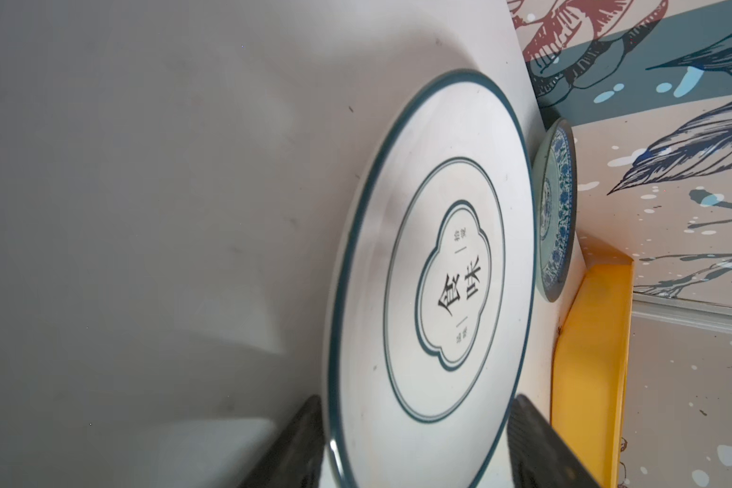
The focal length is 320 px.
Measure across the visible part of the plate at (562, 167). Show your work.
Physical size ≈ 15.2 cm
Edges: (553, 124), (558, 297)
Size in the image = √((558 − 553)² + (297 − 124)²) = 173 px
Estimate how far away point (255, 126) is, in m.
0.077
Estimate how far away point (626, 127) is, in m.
0.298
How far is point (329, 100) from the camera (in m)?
0.093
